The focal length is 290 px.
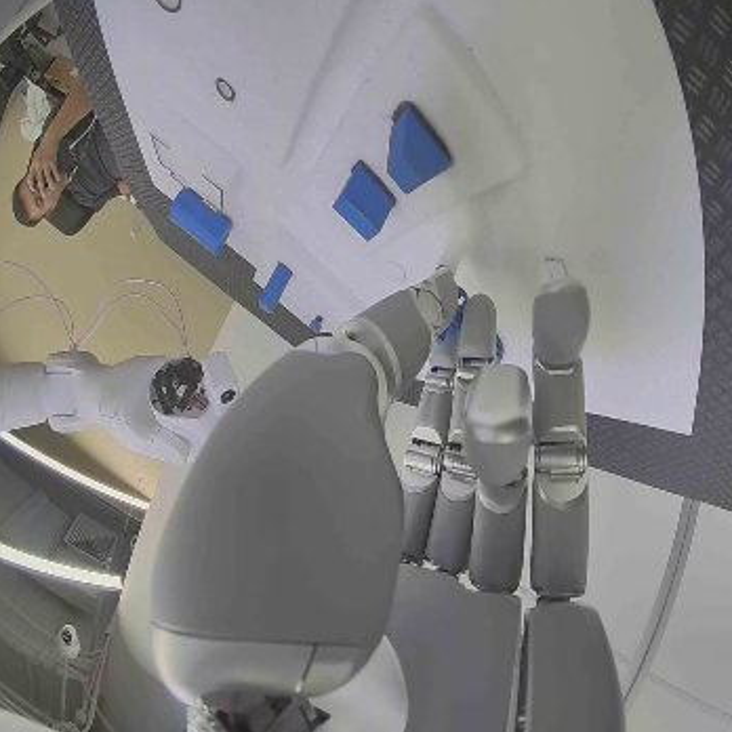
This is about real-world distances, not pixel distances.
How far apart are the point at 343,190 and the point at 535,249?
0.274ft

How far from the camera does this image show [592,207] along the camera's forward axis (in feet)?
0.247

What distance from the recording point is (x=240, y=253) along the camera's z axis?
1.069 feet

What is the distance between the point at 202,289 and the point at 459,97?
1655mm

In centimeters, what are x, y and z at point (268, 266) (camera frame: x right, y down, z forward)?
(-9.7, -8.1, 27.1)

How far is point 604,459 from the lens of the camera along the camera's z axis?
223 millimetres

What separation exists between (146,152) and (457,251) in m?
0.308

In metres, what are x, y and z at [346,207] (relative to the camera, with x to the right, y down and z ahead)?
(-0.009, -0.054, 0.116)

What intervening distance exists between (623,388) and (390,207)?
15.7 cm

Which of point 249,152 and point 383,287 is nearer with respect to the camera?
point 249,152

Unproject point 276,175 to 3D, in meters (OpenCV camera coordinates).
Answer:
(-0.056, -0.097, 0.163)

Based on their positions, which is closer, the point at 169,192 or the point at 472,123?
the point at 472,123

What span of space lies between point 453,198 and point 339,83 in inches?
2.26

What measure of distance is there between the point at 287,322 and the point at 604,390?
50.2 cm

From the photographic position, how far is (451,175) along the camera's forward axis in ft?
0.315

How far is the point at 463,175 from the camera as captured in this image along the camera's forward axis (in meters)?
0.093

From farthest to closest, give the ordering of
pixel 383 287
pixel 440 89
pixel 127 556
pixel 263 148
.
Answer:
pixel 127 556, pixel 383 287, pixel 263 148, pixel 440 89

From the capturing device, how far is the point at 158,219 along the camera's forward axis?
1.440 ft

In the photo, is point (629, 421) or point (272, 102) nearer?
point (272, 102)

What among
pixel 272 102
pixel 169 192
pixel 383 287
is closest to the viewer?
pixel 272 102

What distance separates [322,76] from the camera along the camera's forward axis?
0.088m

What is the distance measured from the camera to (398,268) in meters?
0.178

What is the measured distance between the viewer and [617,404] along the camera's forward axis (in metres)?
0.143
